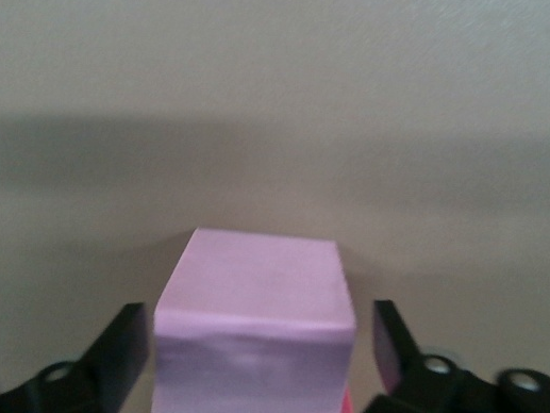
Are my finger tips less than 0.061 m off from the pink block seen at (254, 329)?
Yes.
